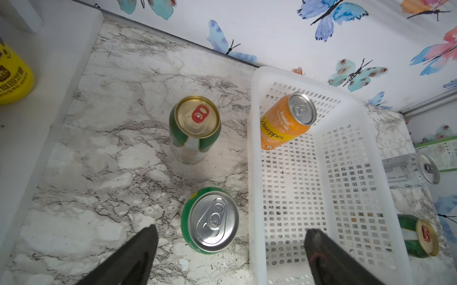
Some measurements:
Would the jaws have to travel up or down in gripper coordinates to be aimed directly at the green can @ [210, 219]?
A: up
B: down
B
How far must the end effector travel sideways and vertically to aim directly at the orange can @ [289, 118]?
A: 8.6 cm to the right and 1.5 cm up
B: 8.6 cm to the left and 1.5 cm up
A
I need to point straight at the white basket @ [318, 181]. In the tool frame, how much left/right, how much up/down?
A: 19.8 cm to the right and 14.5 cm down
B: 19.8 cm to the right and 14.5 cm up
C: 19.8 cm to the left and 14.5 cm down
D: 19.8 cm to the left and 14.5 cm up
A
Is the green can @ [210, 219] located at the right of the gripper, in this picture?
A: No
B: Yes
A
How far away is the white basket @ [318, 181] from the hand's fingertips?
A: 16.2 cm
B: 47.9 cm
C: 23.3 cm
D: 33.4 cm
D
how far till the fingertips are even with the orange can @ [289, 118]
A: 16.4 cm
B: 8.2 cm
A
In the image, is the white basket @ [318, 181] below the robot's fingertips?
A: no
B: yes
A
